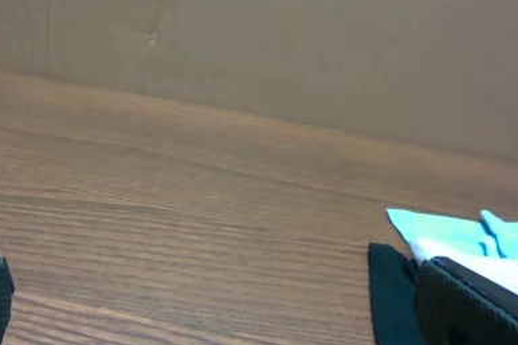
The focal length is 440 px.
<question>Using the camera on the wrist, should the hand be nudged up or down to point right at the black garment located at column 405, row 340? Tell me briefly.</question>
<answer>That's a move down.</answer>
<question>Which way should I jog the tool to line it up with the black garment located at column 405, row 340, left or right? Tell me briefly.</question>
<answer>Right!</answer>
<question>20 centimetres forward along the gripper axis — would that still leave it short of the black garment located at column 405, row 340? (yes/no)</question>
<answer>no</answer>
